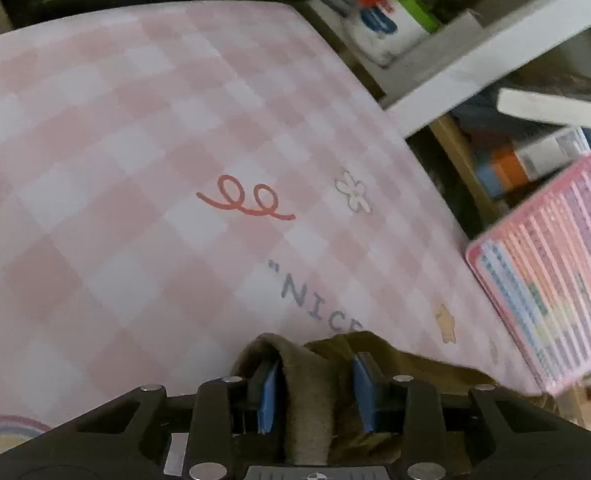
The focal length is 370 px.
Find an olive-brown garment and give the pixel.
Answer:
(308,407)

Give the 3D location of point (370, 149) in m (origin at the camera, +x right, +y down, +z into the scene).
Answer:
(0.068, -0.083, 0.330)

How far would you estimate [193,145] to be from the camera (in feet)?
0.651

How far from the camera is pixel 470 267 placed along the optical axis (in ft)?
1.221

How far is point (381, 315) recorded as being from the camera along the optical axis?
243 millimetres

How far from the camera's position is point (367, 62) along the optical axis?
16.91 inches

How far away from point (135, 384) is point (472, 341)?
0.304 meters

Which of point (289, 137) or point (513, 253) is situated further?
point (513, 253)

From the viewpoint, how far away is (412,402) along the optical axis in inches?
3.21

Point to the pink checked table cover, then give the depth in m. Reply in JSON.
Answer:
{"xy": [117, 153], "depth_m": 0.165}

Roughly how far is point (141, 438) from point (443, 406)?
0.240 feet

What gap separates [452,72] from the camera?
331mm

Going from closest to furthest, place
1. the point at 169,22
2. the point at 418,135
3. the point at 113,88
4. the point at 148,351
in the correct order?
the point at 148,351 < the point at 113,88 < the point at 169,22 < the point at 418,135

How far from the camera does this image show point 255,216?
0.207 meters

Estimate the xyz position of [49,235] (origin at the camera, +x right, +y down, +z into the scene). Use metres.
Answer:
(-0.101, -0.004, 0.130)

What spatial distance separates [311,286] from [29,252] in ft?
0.490

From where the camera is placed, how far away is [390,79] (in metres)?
0.429

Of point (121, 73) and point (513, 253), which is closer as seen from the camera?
point (121, 73)

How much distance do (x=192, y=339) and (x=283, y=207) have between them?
10.1cm
